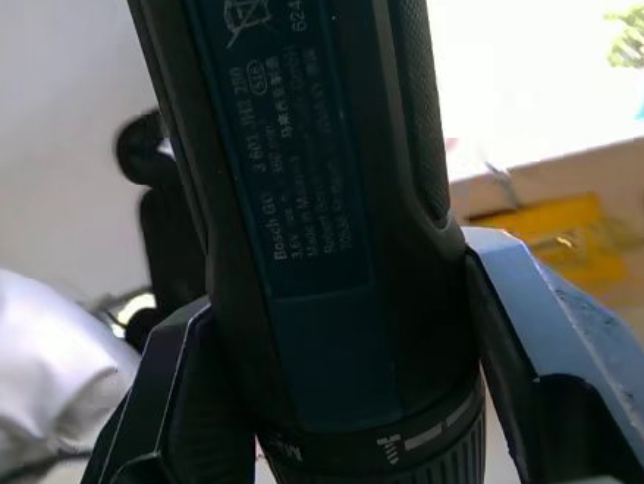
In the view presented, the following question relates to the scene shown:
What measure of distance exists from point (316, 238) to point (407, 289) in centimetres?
1.4

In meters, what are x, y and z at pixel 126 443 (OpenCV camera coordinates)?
(-0.022, 0.023, 0.063)

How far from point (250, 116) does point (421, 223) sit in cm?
2.4

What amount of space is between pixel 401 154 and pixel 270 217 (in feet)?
0.06

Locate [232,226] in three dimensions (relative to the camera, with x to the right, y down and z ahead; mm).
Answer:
(-11, -2, 68)

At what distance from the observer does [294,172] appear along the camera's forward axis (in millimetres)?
64

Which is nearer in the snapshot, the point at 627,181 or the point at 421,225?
the point at 421,225

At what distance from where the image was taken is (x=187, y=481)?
2.44 inches

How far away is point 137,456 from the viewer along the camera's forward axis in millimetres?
60

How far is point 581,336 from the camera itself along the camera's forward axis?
62mm

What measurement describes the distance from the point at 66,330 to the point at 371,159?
3.278ft

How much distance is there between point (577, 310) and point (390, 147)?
0.03 meters

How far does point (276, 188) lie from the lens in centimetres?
6.5

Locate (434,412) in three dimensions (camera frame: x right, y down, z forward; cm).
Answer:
(1.6, 2.4, 7.9)

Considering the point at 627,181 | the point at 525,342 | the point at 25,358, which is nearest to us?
the point at 525,342

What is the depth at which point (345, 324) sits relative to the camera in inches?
2.81

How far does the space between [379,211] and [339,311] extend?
0.01 meters

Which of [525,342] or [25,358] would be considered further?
[25,358]

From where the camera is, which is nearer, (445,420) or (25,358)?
(445,420)

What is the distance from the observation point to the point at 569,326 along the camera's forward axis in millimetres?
63

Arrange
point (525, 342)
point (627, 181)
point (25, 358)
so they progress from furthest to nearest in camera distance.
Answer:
point (25, 358) > point (627, 181) > point (525, 342)

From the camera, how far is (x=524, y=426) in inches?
2.42

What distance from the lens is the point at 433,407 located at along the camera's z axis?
0.257ft
